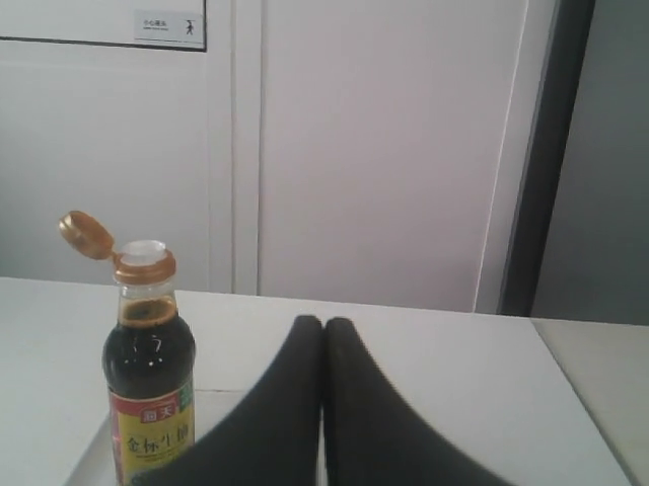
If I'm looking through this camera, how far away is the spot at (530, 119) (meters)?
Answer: 1.126
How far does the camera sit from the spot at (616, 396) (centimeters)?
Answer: 61.4
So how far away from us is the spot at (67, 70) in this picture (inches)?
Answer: 46.9
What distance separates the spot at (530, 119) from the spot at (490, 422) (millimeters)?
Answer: 782
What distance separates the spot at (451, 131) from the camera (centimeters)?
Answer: 115.2
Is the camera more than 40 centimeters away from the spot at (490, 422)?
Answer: yes
